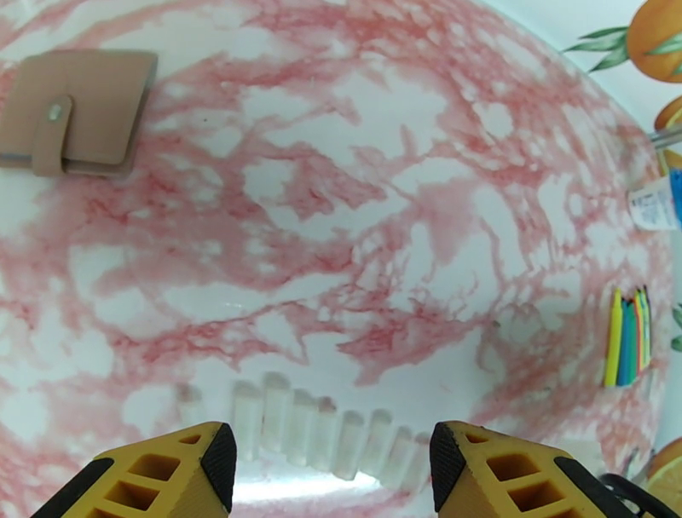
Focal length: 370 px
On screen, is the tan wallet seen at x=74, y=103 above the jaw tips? Yes.
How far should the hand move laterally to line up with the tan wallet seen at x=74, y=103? The lateral move that lines the hand up with the tan wallet seen at x=74, y=103 is 0.148 m left.
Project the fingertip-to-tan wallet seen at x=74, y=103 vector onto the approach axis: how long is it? Measured along the approach axis, the fingertips are short of the tan wallet seen at x=74, y=103 by 0.114 m.
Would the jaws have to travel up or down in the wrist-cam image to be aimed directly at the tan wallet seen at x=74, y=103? To face the tan wallet seen at x=74, y=103 head-on, the arm should shift in its camera frame up.
